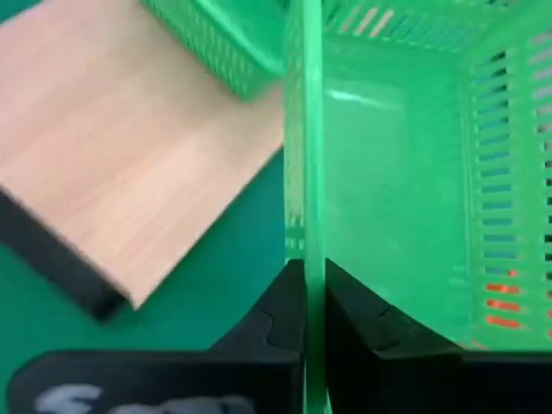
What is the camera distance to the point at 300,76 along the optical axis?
0.104 metres

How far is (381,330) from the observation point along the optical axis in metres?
0.064

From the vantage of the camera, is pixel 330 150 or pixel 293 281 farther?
pixel 330 150

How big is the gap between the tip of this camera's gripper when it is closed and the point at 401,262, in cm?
7.5

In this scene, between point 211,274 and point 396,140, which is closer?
point 396,140

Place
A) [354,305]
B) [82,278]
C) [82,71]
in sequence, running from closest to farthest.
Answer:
1. [354,305]
2. [82,278]
3. [82,71]

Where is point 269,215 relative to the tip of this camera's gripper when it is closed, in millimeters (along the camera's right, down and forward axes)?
(-15, -12, 204)

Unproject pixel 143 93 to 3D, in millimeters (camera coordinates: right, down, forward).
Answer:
(-98, -84, 274)

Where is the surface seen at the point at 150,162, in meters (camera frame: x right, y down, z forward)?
(-0.088, -0.031, 0.258)

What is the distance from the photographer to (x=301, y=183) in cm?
9.8

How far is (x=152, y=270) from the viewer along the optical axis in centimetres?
23.5

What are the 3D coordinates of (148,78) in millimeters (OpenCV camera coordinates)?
(-96, -97, 279)

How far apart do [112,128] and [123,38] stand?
0.257 feet

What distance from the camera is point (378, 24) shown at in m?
0.166

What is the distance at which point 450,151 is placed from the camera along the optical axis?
0.178m

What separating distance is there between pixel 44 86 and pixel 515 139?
0.282 m

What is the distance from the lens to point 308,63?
9.9cm

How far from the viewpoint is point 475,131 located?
17.7 centimetres

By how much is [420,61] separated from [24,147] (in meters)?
0.238

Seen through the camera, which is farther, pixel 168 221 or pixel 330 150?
pixel 168 221

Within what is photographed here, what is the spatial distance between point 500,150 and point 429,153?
30 mm

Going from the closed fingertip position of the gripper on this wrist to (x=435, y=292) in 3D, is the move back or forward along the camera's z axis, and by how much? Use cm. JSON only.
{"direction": "forward", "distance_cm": 6.0}

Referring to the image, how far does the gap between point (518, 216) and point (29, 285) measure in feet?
0.921

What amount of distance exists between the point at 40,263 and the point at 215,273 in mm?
115

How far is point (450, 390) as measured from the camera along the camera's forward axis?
3.8 cm

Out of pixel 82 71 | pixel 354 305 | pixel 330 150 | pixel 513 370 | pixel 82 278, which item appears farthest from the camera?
pixel 82 71

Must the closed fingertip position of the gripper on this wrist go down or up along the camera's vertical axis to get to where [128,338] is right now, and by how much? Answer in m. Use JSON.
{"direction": "down", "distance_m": 0.070}
